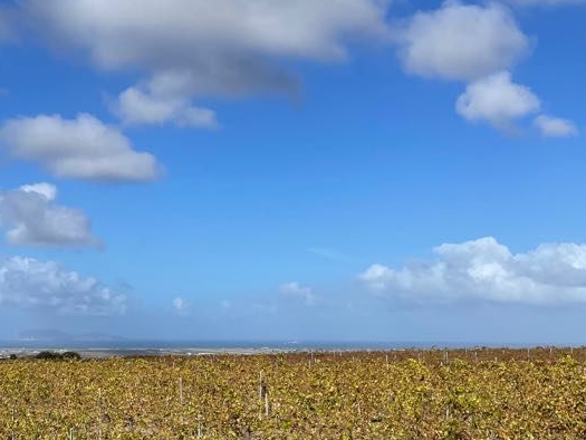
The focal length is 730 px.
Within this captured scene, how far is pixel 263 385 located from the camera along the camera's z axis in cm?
2847

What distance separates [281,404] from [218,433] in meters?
2.83

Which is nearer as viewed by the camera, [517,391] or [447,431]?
[447,431]

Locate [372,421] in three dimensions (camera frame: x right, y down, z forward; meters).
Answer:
(2.03, 5.30, 19.06)

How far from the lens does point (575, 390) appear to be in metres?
20.5

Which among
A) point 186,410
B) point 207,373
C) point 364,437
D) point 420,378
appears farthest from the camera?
point 207,373

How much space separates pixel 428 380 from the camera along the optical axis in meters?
25.4

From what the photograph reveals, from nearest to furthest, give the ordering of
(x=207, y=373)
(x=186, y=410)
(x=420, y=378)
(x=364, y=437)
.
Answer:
(x=364, y=437)
(x=186, y=410)
(x=420, y=378)
(x=207, y=373)

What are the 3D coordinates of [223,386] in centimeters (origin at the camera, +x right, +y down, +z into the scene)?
(-246, 596, 2535)

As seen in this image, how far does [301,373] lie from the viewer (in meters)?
31.6

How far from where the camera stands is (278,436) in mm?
15127

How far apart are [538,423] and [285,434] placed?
5555mm

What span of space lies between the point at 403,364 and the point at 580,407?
16.2m

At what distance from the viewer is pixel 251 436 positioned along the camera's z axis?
831 inches

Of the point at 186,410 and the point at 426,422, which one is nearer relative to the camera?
the point at 426,422

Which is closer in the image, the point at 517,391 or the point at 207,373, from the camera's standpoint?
the point at 517,391

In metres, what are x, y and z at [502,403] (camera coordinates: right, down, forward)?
(5.26, 4.72, 19.03)

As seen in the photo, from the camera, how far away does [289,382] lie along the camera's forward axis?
27.1m

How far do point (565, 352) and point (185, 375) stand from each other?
34.7 metres

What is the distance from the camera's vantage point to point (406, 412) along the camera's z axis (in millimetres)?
16515

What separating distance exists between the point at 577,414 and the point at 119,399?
14225 millimetres

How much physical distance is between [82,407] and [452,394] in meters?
12.1

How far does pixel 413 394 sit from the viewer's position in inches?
743
